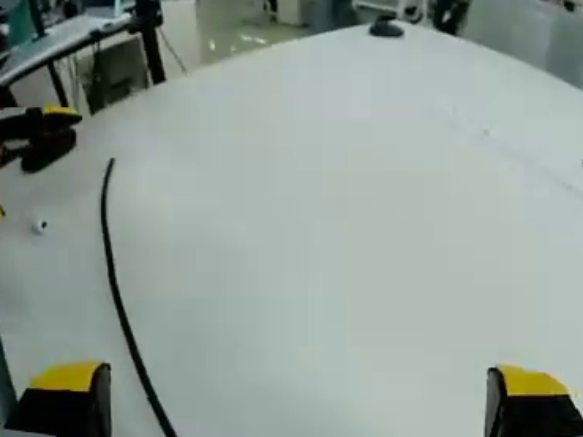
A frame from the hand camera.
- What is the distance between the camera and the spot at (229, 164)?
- about 36.1 cm
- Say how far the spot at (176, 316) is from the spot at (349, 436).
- about 14.7 cm
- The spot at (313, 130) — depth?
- about 40.9 cm
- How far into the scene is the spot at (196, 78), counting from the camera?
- about 56.7 cm
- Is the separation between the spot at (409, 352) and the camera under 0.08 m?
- no
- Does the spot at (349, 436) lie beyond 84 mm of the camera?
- yes
